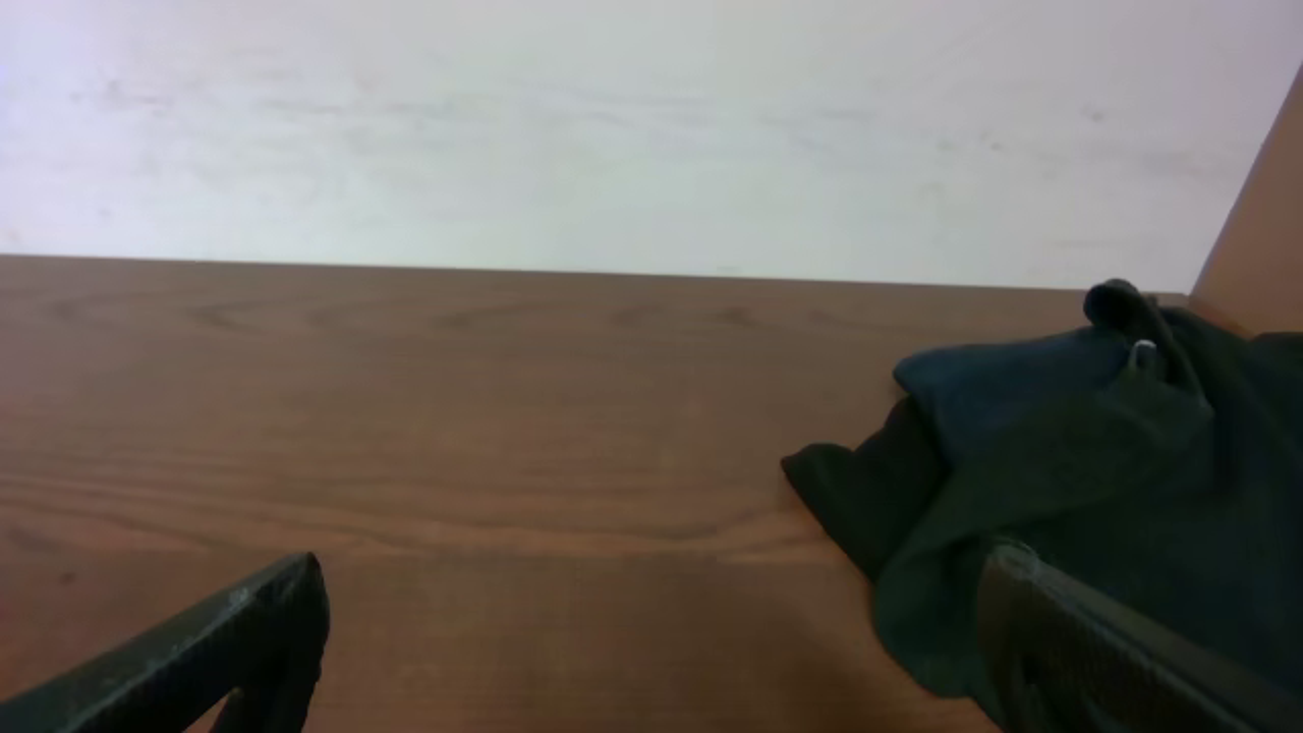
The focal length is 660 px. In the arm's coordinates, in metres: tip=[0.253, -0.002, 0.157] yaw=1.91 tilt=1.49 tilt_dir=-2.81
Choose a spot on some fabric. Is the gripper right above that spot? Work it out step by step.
Fabric: at (1096, 444)
Where the gripper would land: below the picture
Error right in the picture ≈ 0.208 m
Error up in the picture ≈ 0.179 m
Picture right, in the arm's axes = (cos(yaw), sin(yaw)) = (cos(1.91), sin(1.91)) = (-0.333, 0.943)
Picture up, in the arm's axes = (-sin(yaw), cos(yaw)) = (-0.943, -0.333)
Move = error right × picture right + error up × picture up = 0.208 × (-0.333, 0.943) + 0.179 × (-0.943, -0.333) = (-0.238, 0.137) m
Target = tip + move = (0.253, -0.002) + (-0.238, 0.137) = (0.015, 0.135) m
Length of the move = √((-0.238)² + 0.137²) = 0.275 m
Lined up (within 0.02 m)? 0.275 ≥ 0.02, so no
